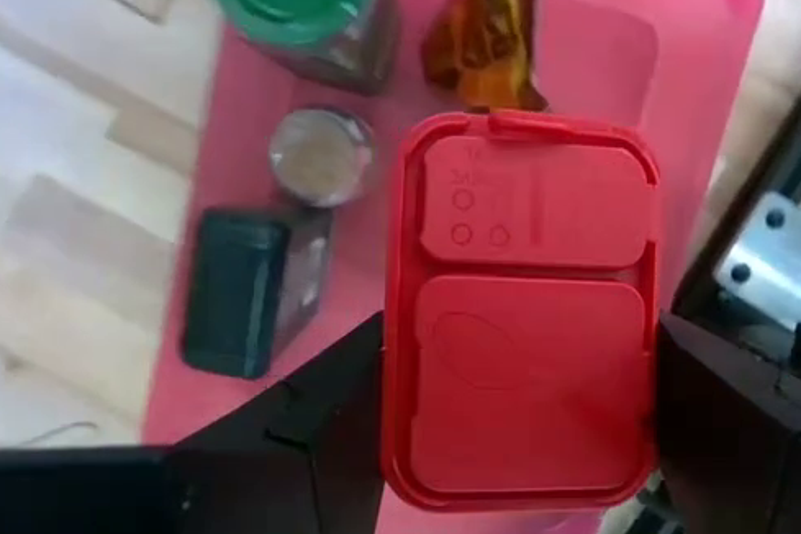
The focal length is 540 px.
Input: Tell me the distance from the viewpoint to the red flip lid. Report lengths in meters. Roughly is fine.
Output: Approximately 0.08m.
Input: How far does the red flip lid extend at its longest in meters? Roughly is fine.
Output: Approximately 0.06m.
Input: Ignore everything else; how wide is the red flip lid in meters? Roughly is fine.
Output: Approximately 0.04m.
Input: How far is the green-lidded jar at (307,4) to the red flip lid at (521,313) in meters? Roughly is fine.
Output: Approximately 0.11m.
